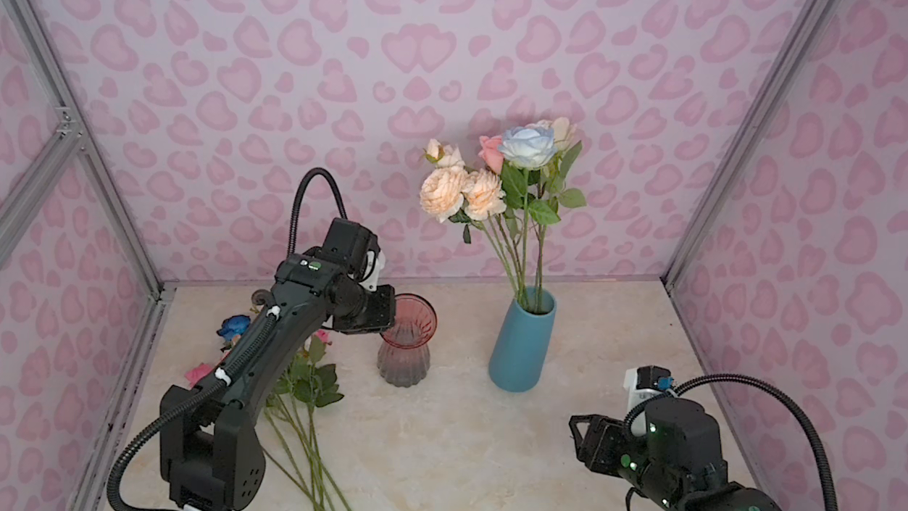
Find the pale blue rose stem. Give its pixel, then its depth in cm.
(527, 148), 73.2 cm
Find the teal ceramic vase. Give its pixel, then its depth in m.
(517, 364), 1.034 m
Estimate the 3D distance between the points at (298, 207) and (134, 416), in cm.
57.5
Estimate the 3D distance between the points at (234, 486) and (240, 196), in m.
0.718
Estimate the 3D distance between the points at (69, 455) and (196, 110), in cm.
65.1
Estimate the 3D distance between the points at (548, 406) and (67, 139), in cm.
97.6
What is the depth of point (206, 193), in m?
1.094
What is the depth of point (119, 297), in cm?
114.0
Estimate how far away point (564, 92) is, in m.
0.945
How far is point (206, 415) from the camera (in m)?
0.570
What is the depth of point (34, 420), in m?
0.879
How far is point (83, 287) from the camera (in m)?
1.016
